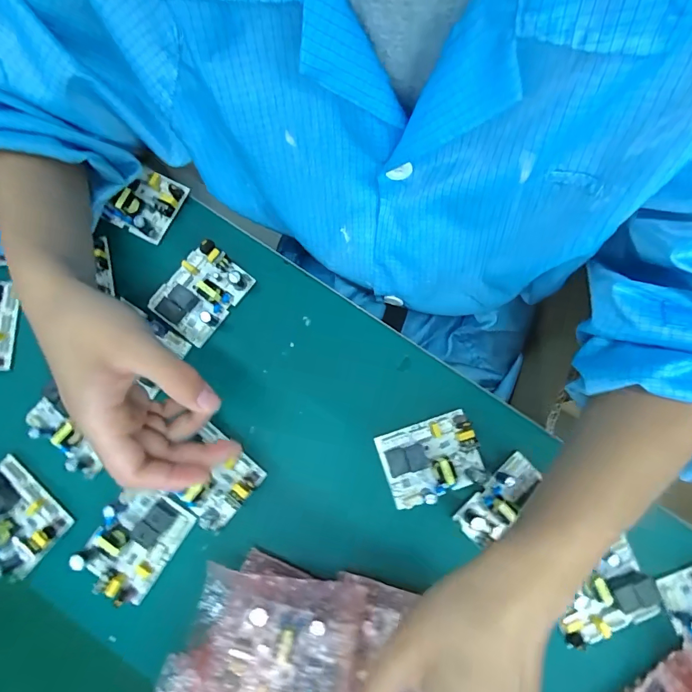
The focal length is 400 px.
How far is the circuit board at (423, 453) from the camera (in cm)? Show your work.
Opposite edges: (384, 475), (478, 443)
Actual span ≈ 8.3 cm
Apparent span = sqrt((478 - 384)^2 + (475 - 443)^2) = 99 px
Depth = focal length * actual span / apparent span = 400 * 8.3 / 99 = 33.5 cm
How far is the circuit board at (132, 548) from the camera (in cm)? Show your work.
Opposite edges: (165, 494), (95, 594)
Actual span ≈ 9.9 cm
Apparent span = sqrt((165 - 95)^2 + (594 - 494)^2) = 122 px
Depth = focal length * actual span / apparent span = 400 * 9.9 / 122 = 32.5 cm
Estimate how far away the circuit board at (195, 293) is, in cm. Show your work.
Opposite edges: (230, 259), (173, 329)
Actual span ≈ 8.1 cm
Apparent span = sqrt((230 - 173)^2 + (329 - 259)^2) = 90 px
Depth = focal length * actual span / apparent span = 400 * 8.1 / 90 = 36.0 cm
